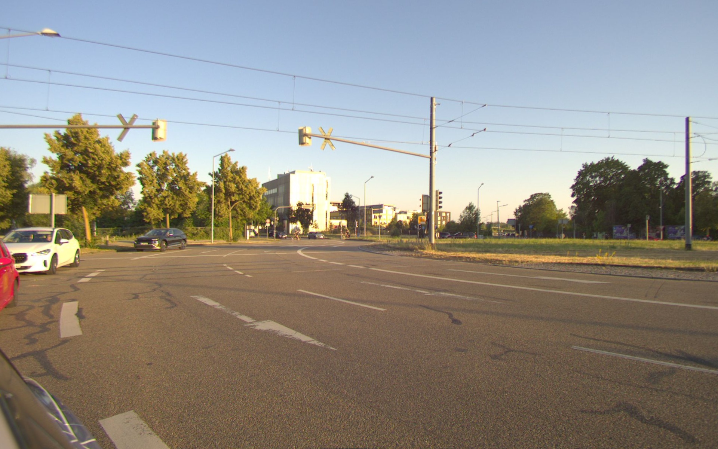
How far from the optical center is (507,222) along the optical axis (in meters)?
75.2

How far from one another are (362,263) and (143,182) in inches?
1103

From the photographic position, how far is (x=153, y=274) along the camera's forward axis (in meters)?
12.2

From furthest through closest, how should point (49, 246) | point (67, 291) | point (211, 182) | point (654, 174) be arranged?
1. point (654, 174)
2. point (211, 182)
3. point (49, 246)
4. point (67, 291)

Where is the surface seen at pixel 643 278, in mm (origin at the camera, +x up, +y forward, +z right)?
(-1511, 10420, 8100)

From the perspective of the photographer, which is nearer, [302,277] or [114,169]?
[302,277]

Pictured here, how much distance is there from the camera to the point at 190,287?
30.4ft

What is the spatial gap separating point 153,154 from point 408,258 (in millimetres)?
30777

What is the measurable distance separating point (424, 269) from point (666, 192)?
85177mm

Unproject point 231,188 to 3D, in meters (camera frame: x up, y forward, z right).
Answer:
(4.02, 43.77, -14.31)

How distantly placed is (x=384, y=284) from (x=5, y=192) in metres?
32.2

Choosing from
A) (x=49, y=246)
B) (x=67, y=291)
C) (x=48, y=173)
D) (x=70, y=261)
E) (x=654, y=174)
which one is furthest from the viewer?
(x=654, y=174)

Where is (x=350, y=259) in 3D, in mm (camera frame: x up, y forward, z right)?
(-1688, 18142, -146)

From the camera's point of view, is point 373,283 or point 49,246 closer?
point 373,283

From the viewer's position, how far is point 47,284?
10.3 m

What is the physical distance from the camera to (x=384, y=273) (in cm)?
1183

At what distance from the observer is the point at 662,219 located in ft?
199

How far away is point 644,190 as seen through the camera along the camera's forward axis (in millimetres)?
70113

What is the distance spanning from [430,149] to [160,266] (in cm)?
1501

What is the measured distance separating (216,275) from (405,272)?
604 cm

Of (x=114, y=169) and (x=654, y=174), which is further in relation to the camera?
(x=654, y=174)

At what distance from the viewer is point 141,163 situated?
35.8m

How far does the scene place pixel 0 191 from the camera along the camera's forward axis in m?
27.7
